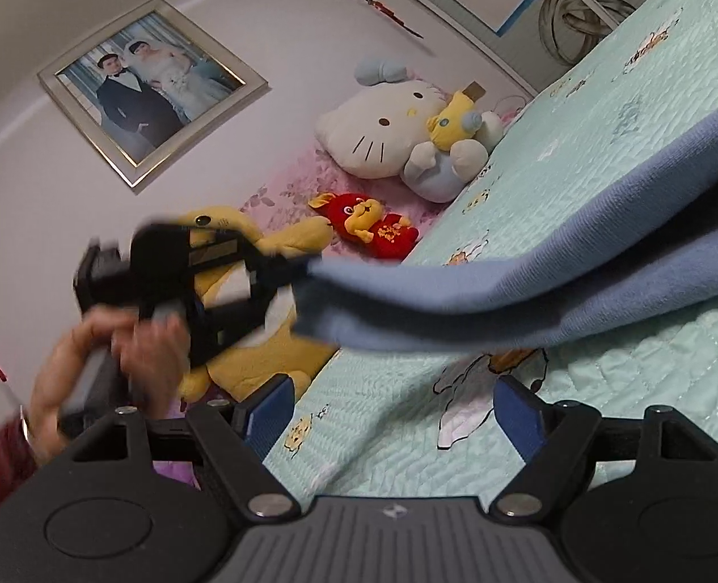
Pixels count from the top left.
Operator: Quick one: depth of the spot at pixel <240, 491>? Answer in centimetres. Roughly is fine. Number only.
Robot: 6
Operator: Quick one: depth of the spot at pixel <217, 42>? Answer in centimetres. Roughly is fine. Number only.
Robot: 169
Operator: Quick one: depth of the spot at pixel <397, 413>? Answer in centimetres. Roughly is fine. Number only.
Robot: 37
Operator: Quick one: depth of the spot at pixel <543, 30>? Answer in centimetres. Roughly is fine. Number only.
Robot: 181
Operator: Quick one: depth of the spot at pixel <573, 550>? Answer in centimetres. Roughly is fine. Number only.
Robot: 5
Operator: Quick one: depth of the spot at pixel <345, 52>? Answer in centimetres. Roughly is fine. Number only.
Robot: 188
